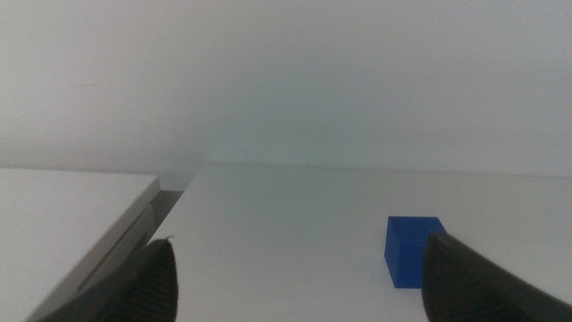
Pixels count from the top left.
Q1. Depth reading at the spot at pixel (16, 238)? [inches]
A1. Close to 18.3 inches.

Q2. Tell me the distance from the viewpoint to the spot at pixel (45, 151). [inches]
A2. Roughly 26.8 inches.

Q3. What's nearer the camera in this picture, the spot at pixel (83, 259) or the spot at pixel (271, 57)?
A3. I'd say the spot at pixel (83, 259).

